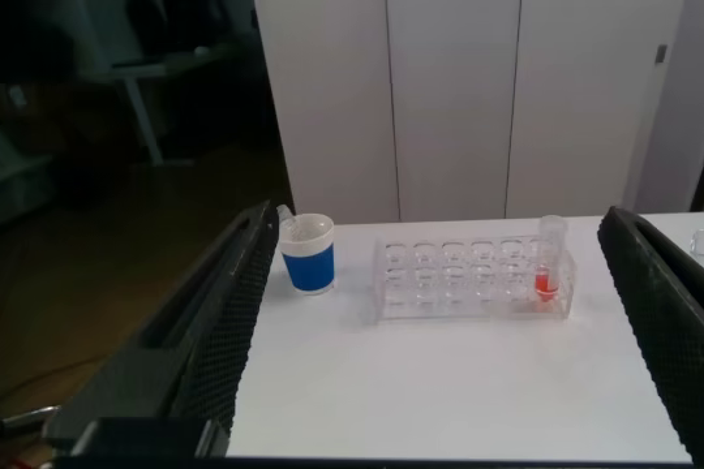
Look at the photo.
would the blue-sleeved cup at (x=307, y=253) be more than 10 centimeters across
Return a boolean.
False
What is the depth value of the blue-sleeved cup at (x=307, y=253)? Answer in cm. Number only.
53.7
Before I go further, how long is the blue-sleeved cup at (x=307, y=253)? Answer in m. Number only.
0.109
